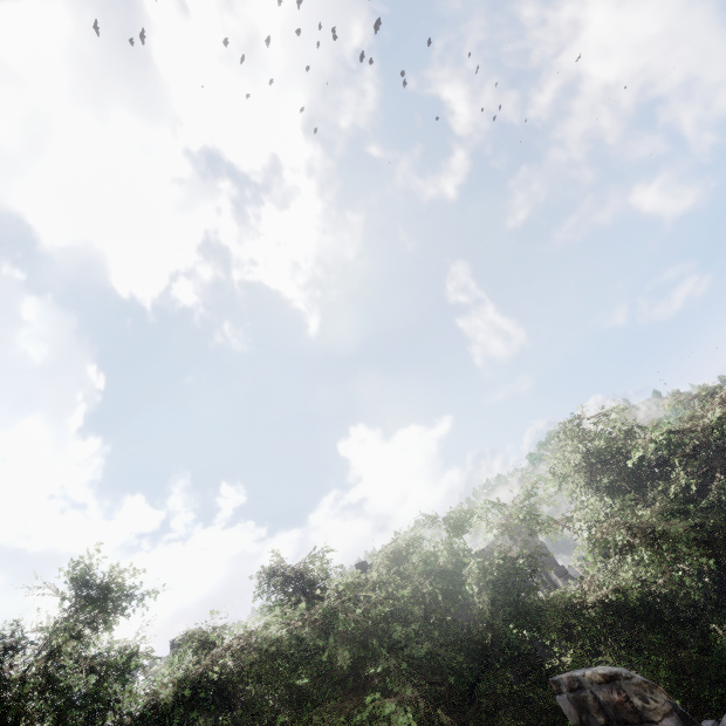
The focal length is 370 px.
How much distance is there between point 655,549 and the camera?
910cm

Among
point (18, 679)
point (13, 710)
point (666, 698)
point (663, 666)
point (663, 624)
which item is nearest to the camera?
point (666, 698)

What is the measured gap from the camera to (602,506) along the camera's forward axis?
515 inches

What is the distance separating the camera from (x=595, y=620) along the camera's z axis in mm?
11422

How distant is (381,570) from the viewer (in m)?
12.5

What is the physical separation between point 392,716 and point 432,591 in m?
5.72

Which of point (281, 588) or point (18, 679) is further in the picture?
point (281, 588)

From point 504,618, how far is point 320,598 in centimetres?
547

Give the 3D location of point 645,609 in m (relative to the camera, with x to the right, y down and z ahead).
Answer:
(9.28, 8.13, 12.49)

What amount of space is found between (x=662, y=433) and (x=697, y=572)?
187 inches

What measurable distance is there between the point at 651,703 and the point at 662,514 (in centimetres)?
742

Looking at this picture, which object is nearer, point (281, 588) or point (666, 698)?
point (666, 698)

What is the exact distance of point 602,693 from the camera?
4.46 metres

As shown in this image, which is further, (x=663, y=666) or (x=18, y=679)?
(x=663, y=666)

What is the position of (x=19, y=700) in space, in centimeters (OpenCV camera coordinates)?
(-497, 488, 534)

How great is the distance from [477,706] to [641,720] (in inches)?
162

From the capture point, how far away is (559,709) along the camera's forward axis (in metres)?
9.53

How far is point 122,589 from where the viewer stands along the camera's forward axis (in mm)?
6560

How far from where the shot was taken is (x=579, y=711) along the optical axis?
15.6 ft

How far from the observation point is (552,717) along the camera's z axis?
30.3 feet

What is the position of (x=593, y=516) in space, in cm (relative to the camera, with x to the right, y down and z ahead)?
(827, 558, 1365)

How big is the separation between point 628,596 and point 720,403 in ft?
21.7

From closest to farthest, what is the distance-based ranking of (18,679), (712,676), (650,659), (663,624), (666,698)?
(666,698) → (18,679) → (712,676) → (650,659) → (663,624)
